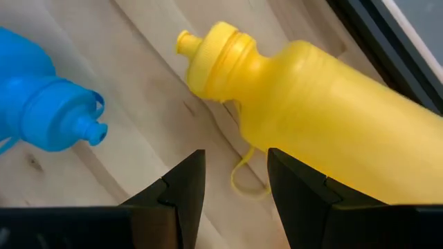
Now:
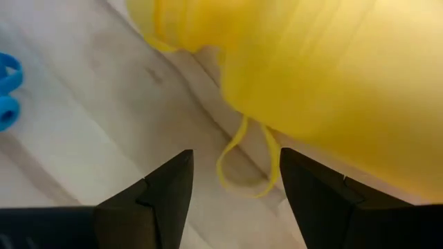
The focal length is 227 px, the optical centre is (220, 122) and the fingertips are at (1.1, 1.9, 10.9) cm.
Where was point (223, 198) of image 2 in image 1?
[233, 201]
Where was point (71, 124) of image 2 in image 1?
[130, 142]
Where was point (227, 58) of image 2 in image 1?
[245, 109]
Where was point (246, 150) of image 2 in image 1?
[252, 167]
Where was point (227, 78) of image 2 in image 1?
[245, 121]
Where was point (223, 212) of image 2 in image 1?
[232, 211]
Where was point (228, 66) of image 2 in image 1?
[245, 114]
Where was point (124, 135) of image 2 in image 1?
[167, 151]
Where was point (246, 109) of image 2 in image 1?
[255, 142]
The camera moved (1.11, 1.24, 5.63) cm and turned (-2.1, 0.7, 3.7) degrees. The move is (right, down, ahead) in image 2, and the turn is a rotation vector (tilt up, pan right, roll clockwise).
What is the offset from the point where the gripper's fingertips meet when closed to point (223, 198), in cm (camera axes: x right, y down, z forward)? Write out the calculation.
Same point in image 1: (233, 201)
Lens distortion: small, but there's too little parallax to triangulate reliably
Depth ≈ 13.9 cm
Right of the camera = (x - centre x) × depth / focal length = (223 - 220) × 13.9 / 227 = 0.2 cm
Down from the camera = (y - centre y) × depth / focal length = (198 - 122) × 13.9 / 227 = 4.7 cm
Offset = (right, down, depth) - fingertips = (0.2, 4.7, 13.9) - (1.1, 1.9, 10.9) = (-0.9, 2.8, 3.0) cm
Between the fingers? no
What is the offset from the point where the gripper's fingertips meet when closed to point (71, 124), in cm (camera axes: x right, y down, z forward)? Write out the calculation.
Same point in image 1: (130, 142)
Lens distortion: small
Without the rotation = (130, 142) rotated by (2.1, -0.7, -3.7) degrees = (128, 140)
Parallax in x = 128 - 71 = 57 px
Pixels from centre = 128 - 220 = -92 px
Depth = (focal length × move right - pixels from centre × move ahead) / parallax = (227 × 1.11 - (-92) × 5.63) / 57 = (251.97 - (-517.96)) / 57 = 769.93 / 57 = 13.5 cm
Right of the camera = (x - centre x) × depth / focal length = (71 - 220) × 13.5 / 227 = -8.9 cm
Down from the camera = (y - centre y) × depth / focal length = (124 - 122) × 13.5 / 227 = 0.1 cm
Offset = (right, down, depth) - fingertips = (-8.9, 0.1, 13.5) - (1.1, 1.9, 10.9) = (-10.0, -1.8, 2.6) cm
Between the fingers? no
